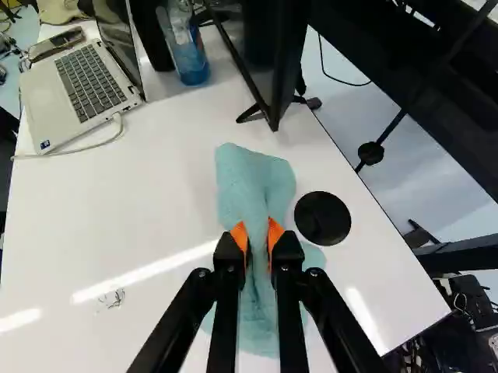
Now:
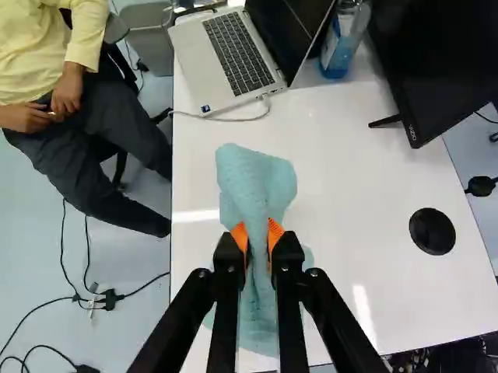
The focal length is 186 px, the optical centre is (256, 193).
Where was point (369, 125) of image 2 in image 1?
[237, 121]
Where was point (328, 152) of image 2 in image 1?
[193, 159]
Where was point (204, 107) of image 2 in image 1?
[43, 143]
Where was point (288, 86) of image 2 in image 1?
[143, 100]
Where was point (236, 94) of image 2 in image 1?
[82, 121]
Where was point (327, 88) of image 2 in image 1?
[190, 95]
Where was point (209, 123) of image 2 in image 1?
[52, 160]
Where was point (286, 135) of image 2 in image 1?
[144, 152]
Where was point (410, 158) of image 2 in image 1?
[284, 144]
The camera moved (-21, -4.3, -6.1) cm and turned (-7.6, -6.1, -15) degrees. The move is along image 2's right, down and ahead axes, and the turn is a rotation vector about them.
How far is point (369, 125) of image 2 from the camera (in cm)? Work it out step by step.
Match in image 1: (237, 121)
Lens distortion: small
With the camera's turn undone = (237, 121) rotated by (7.6, 6.1, 15) degrees = (280, 91)
Shift in x = 280 - 369 = -89 px
Pixels from centre = 280 - 256 = 24 px
Depth = (focal length · move right - pixels from centre · move ahead) / shift = (186 · (-21) - 24 · (-6.1)) / (-89) = (-3906 - (-146.4)) / (-89) = -3759.6 / (-89) = 42.2 cm
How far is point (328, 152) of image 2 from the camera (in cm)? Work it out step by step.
Match in image 1: (193, 159)
Lens distortion: small
With the camera's turn undone = (193, 159) rotated by (7.6, 6.1, 15) degrees = (226, 121)
Shift in x = 226 - 328 = -102 px
Pixels from centre = 226 - 256 = -30 px
Depth = (focal length · move right - pixels from centre · move ahead) / shift = (186 · (-21) - (-30) · (-6.1)) / (-102) = (-3906 - 183) / (-102) = -4089 / (-102) = 40.1 cm
